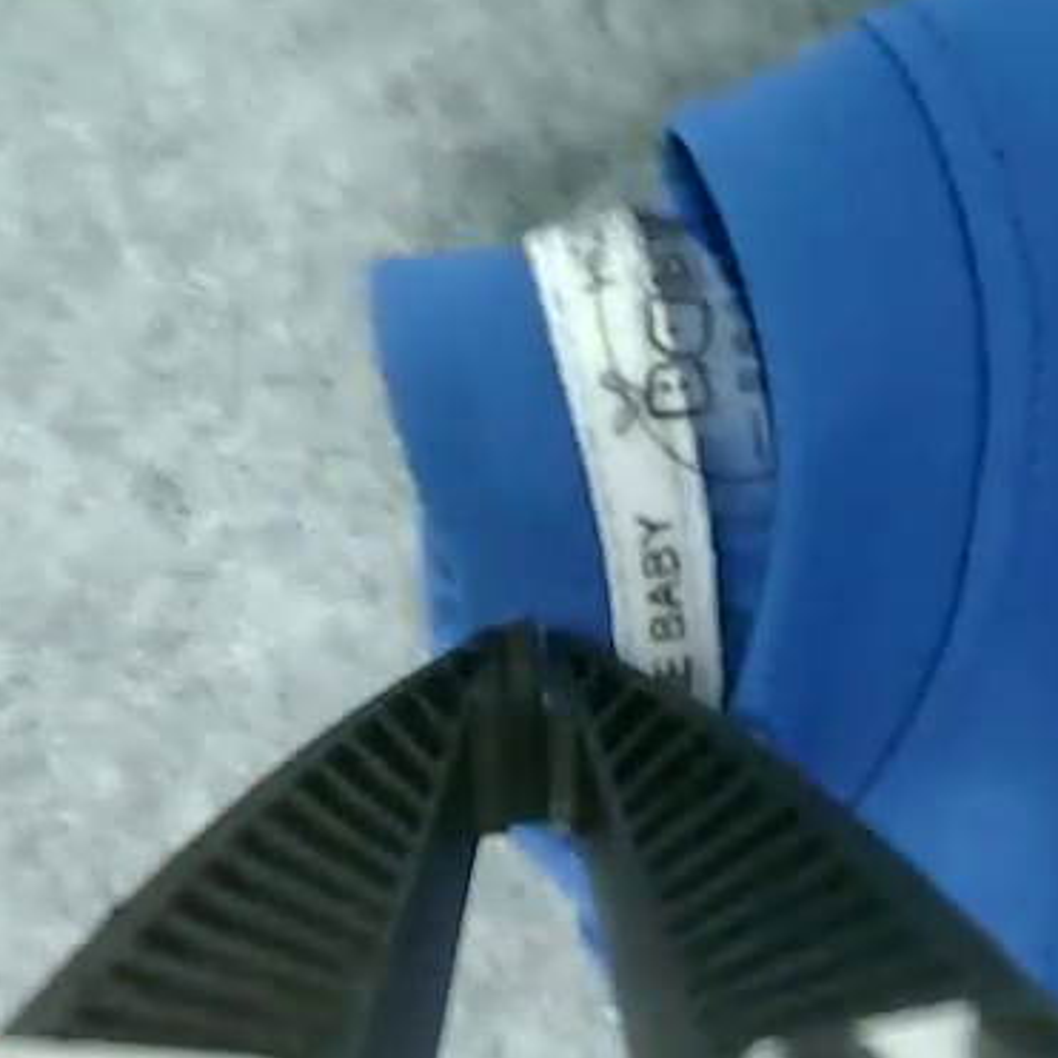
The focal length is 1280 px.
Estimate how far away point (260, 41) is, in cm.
14.5
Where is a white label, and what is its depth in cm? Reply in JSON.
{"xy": [631, 446], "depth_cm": 12.8}
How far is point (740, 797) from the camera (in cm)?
10.3
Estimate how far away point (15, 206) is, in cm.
15.1
